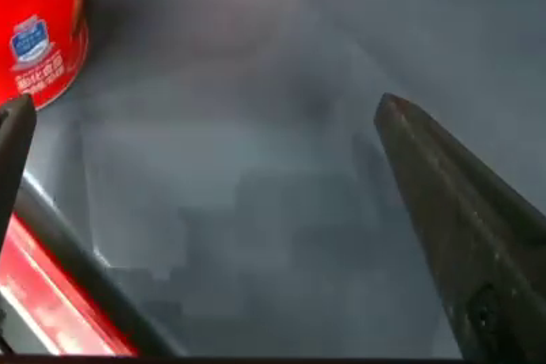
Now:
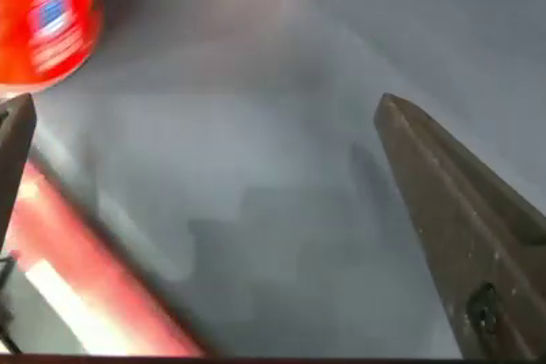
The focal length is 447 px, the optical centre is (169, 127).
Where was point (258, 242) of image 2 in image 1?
[256, 270]
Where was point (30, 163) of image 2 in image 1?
hidden
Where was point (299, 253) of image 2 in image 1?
[299, 280]
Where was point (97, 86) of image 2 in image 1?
[83, 104]
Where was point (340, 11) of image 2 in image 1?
[339, 17]
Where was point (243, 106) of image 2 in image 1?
[239, 123]
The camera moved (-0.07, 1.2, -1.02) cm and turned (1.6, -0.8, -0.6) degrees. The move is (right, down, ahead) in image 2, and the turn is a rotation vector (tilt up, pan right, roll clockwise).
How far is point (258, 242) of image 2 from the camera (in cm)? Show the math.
Same point in image 1: (256, 270)
Lens distortion: small
With the camera's turn undone = (256, 270) rotated by (-1.6, 0.8, 0.6) degrees = (262, 285)
Parallax in y = 285 - 242 = 43 px
Pixels from centre = 285 - 127 = 158 px
Depth = (focal length × move down - pixels from centre × move ahead) / parallax = (447 × 1.2 - 158 × (-1.02)) / 43 = (536.4 - (-161.16)) / 43 = 697.56 / 43 = 16.2 cm
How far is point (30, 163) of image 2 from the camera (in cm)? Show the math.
Same point in image 1: hidden, so can't triangulate
Depth by eye ≈ 16.0 cm
